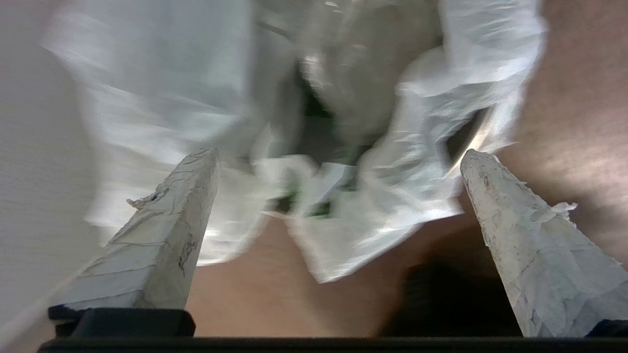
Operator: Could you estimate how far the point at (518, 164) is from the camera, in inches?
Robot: 17.2 in
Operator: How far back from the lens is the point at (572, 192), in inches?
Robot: 16.9 in
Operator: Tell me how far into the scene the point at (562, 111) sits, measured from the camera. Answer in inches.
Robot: 15.3 in
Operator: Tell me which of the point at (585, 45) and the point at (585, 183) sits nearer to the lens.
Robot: The point at (585, 45)
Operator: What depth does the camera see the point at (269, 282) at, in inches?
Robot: 31.4 in
